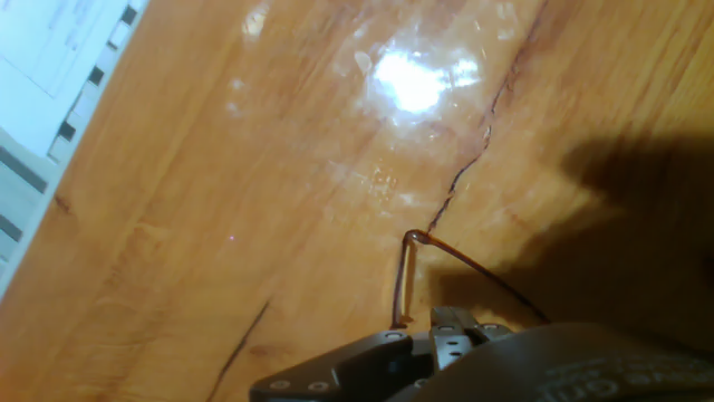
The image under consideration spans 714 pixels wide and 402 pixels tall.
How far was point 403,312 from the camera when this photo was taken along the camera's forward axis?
28.9 centimetres

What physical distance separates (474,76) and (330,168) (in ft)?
0.30

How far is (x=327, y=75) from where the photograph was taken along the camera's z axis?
0.28 m

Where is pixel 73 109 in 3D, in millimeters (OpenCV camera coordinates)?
(-187, -60, 325)

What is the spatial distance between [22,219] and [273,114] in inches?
7.79

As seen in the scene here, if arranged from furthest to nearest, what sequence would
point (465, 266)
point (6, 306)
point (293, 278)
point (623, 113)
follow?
point (6, 306)
point (293, 278)
point (465, 266)
point (623, 113)

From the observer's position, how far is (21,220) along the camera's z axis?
1.134ft

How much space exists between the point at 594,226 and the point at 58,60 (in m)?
0.34

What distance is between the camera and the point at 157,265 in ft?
1.06

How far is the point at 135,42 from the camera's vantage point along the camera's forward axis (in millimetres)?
309

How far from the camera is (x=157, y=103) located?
0.31 m

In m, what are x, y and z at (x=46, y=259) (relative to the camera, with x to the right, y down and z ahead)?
(-0.216, 0.038, 0.344)

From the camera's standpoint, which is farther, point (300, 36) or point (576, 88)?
point (300, 36)

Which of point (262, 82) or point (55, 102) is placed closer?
point (262, 82)

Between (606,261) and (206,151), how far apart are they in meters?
0.23

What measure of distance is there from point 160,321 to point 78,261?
7.0 cm

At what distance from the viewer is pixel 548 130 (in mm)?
259

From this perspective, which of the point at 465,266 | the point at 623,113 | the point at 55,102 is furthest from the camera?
the point at 55,102

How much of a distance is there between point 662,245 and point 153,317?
301 mm

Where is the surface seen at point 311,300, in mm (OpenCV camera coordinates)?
(-31, 58, 302)

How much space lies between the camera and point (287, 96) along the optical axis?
0.29 meters

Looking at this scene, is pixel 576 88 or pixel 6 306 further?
pixel 6 306

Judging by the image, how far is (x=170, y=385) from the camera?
13.09 inches
